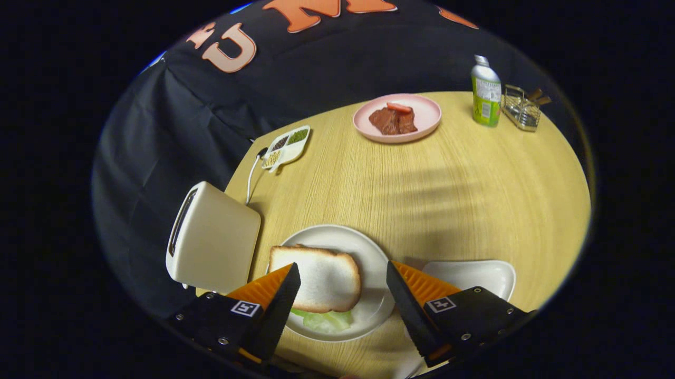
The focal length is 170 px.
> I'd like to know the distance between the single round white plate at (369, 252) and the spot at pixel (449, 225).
about 11.4 centimeters
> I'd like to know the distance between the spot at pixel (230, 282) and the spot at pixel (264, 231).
about 14.6 centimeters
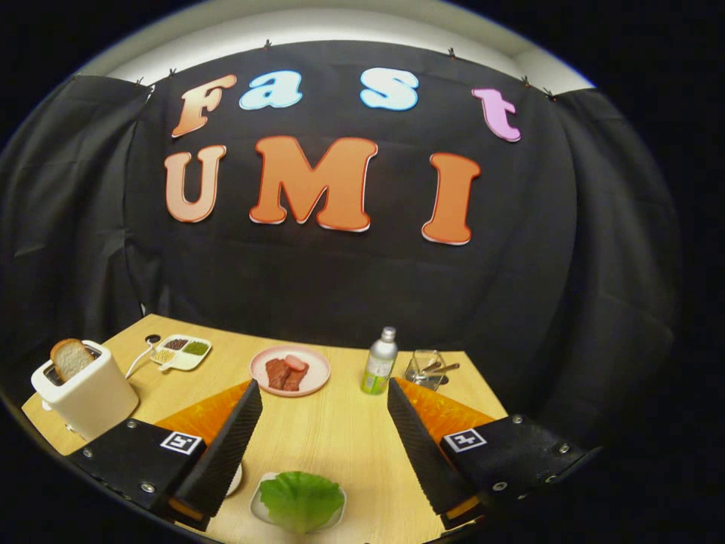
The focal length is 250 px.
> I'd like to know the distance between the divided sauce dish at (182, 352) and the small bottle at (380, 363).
about 49.7 centimeters
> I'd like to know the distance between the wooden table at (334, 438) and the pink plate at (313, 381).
about 16.8 centimeters
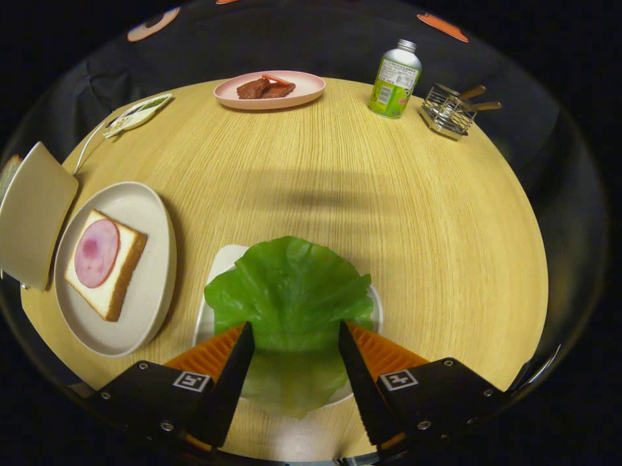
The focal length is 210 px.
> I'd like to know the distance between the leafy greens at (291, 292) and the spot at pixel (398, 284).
about 9.5 centimeters
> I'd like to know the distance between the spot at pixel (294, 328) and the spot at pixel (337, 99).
about 38.1 centimeters
